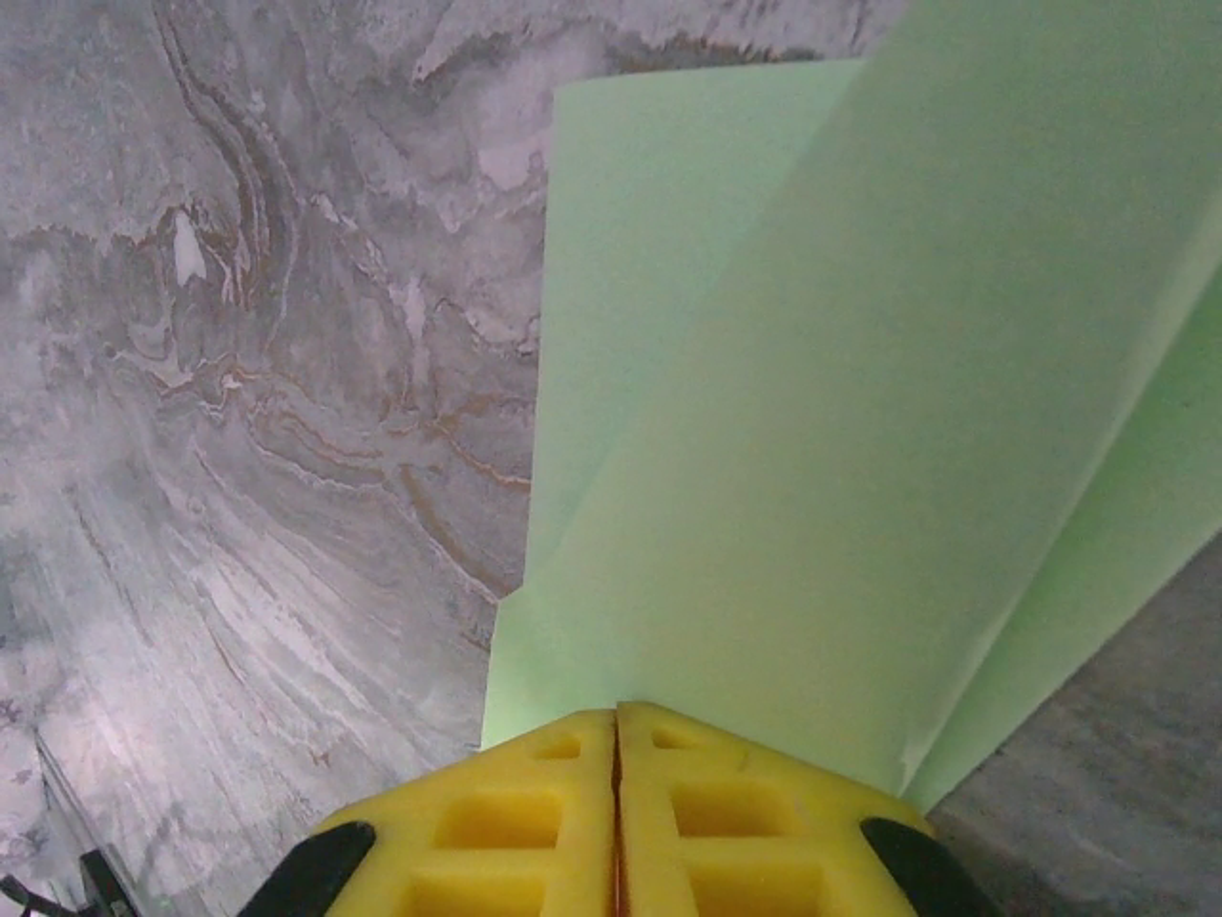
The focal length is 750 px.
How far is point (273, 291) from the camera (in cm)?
15.2
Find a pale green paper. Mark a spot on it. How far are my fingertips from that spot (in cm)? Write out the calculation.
Where the fingertips would meet: at (622, 741), depth ≈ 9.3 cm
Pale green paper: at (795, 558), depth ≈ 7.3 cm
Ahead = object depth − fingertip depth = 7.3 − 9.3 = -2.0 cm
Right of the fingertips ≈ 1.7 cm
Down from the fingertips ≈ -2.6 cm
Distance = √(ahead² + right² + down²) = √((-2.0)² + 1.7² + (-2.6)²) = 3.7 cm
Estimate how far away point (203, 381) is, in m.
0.190
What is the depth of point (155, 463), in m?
0.233
